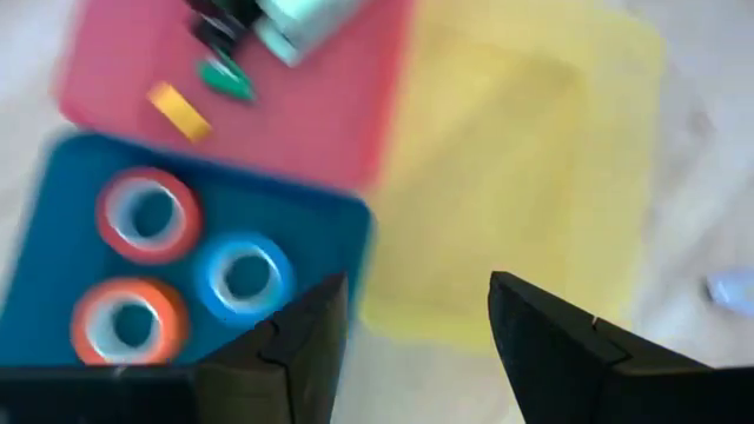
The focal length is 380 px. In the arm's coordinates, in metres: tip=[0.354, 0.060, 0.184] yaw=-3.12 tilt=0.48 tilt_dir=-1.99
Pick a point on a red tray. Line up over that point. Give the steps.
Red tray: at (318, 106)
Where the gripper would land: (340, 261)
Offset right in the picture ~ -0.017 m
Offset up in the picture ~ 0.120 m
Picture right, in the arm's axes = (cos(yaw), sin(yaw)) = (cos(-3.12), sin(-3.12)) = (-1.000, -0.022)
Picture up, in the arm's axes = (-sin(yaw), cos(yaw)) = (0.022, -1.000)
Move = offset right * picture right + offset up * picture up = -0.017 * (-1.000, -0.022) + 0.120 * (0.022, -1.000) = (0.020, -0.120) m
Target = tip + move = (0.354, 0.060) + (0.020, -0.120) = (0.374, -0.060) m
Length of the move = sqrt(0.020**2 + (-0.120)**2) = 0.122 m
Lined up before moving (within 0.02 m)? 0.122 >= 0.02, so no
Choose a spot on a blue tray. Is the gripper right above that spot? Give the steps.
Blue tray: at (318, 224)
Where the gripper would land: (340, 261)
Offset right in the picture ~ -0.016 m
Offset up in the picture ~ 0.028 m
Picture right, in the arm's axes = (cos(yaw), sin(yaw)) = (cos(-3.12), sin(-3.12)) = (-1.000, -0.022)
Picture up, in the arm's axes = (-sin(yaw), cos(yaw)) = (0.022, -1.000)
Move = offset right * picture right + offset up * picture up = -0.016 * (-1.000, -0.022) + 0.028 * (0.022, -1.000) = (0.017, -0.028) m
Target = tip + move = (0.354, 0.060) + (0.017, -0.028) = (0.371, 0.032) m
Length of the move = sqrt(0.017**2 + (-0.028)**2) = 0.033 m
Lined up (within 0.02 m)? 0.033 >= 0.02, so no
